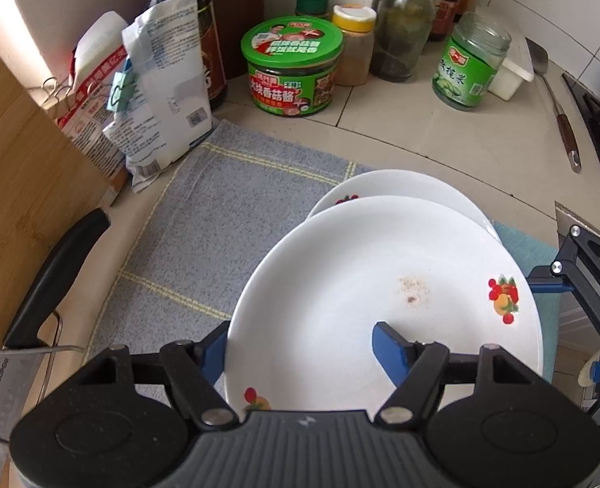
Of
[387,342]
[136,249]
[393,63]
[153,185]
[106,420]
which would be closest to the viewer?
[106,420]

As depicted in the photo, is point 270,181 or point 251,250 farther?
point 270,181

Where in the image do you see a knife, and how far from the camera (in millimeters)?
[45,291], 157 millimeters

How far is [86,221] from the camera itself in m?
0.185

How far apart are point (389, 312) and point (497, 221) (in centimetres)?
20.3

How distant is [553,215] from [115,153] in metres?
0.487

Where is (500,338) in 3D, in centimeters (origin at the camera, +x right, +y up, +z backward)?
(11.2, -5.2, -13.9)

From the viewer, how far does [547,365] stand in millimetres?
210

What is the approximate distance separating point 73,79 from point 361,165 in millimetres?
288

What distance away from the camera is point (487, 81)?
27.7 centimetres

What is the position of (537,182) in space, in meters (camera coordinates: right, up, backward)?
(0.299, 0.081, -0.296)

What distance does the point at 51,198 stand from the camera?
0.167m

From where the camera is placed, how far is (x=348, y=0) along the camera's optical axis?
272 mm

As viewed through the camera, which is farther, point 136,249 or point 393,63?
point 393,63

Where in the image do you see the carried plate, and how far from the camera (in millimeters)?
(351, 307), 154 millimeters

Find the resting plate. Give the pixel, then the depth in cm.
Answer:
[392, 185], 23.5 cm

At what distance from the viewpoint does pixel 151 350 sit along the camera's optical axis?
0.213 meters

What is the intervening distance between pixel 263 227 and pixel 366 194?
8.9cm

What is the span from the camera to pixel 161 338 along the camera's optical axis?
21.7 cm

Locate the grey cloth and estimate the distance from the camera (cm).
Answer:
[212, 226], 25.5 cm

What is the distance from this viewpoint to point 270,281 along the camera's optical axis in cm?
13.8
